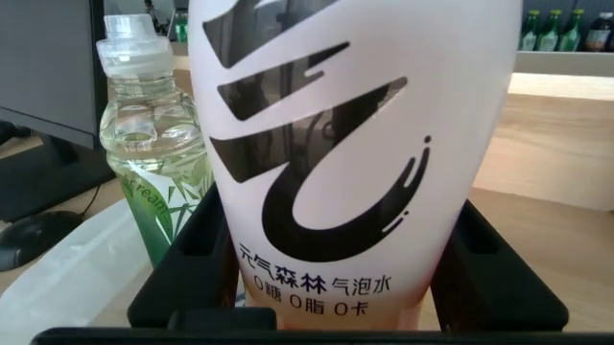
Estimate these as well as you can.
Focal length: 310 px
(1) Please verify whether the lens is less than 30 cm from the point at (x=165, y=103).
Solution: Yes
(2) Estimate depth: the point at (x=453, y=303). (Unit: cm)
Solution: Roughly 8 cm
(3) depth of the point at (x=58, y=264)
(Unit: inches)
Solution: Roughly 9 in
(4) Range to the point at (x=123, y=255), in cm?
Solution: Roughly 25 cm
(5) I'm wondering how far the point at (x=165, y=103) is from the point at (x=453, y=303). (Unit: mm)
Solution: Roughly 170 mm
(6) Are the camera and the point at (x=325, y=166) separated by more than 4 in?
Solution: No
